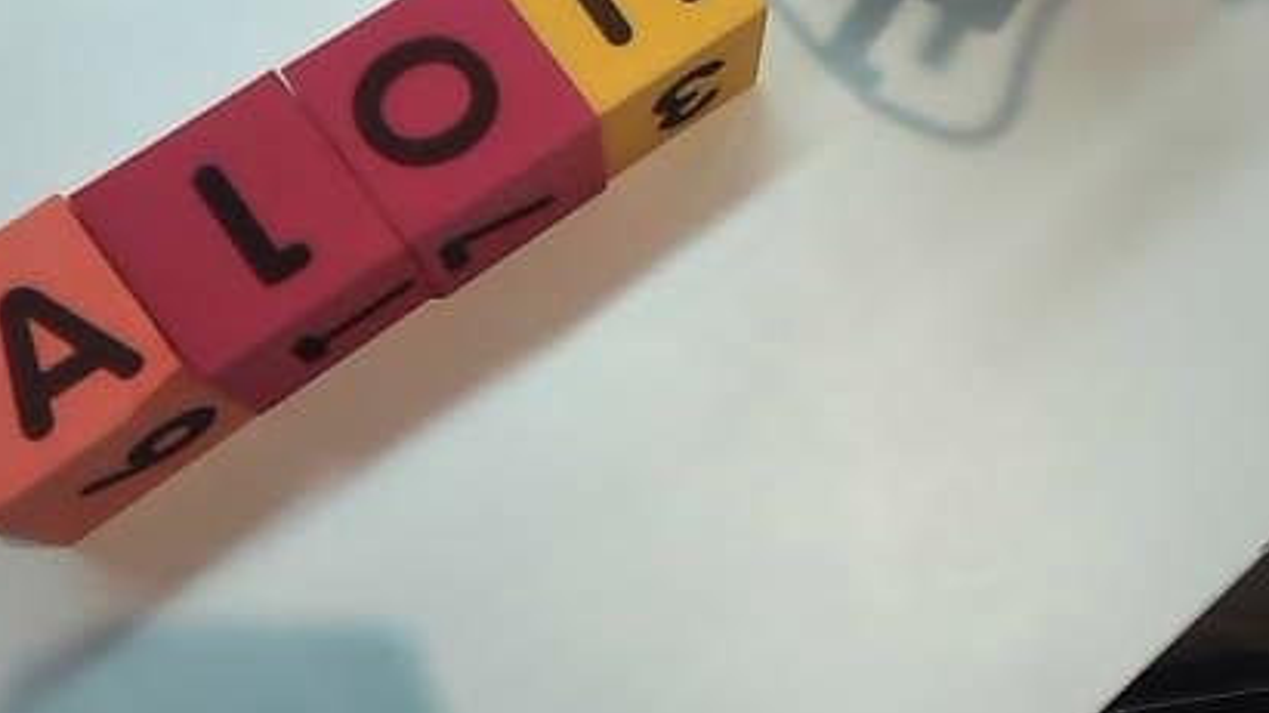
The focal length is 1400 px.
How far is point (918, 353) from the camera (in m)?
0.362
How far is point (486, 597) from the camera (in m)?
0.336
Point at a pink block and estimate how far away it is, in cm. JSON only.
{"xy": [239, 229], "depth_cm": 28.4}
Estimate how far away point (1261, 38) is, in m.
0.395
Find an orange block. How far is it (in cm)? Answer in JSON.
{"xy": [20, 368], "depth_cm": 28.4}
